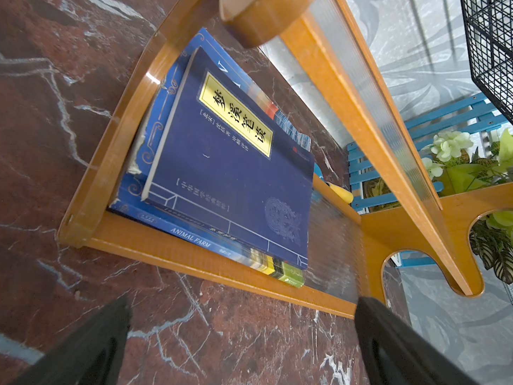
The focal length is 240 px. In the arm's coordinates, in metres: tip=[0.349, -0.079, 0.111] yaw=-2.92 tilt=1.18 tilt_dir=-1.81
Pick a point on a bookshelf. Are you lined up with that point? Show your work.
Bookshelf: at (294, 6)
Spot straight below the gripper: (130, 313)
Error right in the image ~ -0.043 m (measured in the arm's xy plane; from this camera angle, the point appears right of the landing spot)
Error up in the image ~ 0.065 m
Image right, in the arm's axes = (cos(yaw), sin(yaw)) = (cos(-2.92), sin(-2.92)) = (-0.976, -0.220)
Image up, in the arm's axes = (-sin(yaw), cos(yaw)) = (0.220, -0.976)
Move = error right * image right + error up * image up = -0.043 * (-0.976, -0.220) + 0.065 * (0.220, -0.976) = (0.056, -0.054) m
Target = tip + move = (0.349, -0.079) + (0.056, -0.054) = (0.405, -0.133) m
Length of the move = sqrt(0.056**2 + (-0.054)**2) = 0.078 m
Lined up (within 0.02 m)? 0.078 >= 0.02, so no
